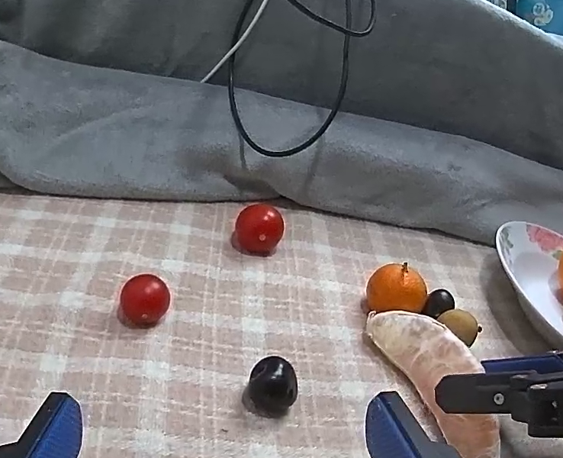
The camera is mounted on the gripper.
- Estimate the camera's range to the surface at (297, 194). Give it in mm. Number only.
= 351
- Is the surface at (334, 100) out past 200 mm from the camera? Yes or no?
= Yes
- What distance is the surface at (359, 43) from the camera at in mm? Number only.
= 350
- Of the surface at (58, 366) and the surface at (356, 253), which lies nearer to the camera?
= surface at (58, 366)
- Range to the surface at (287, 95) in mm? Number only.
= 371
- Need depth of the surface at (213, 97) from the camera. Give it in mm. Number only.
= 336
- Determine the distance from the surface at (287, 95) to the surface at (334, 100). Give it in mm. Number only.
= 39
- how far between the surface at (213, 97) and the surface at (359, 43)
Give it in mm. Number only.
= 124
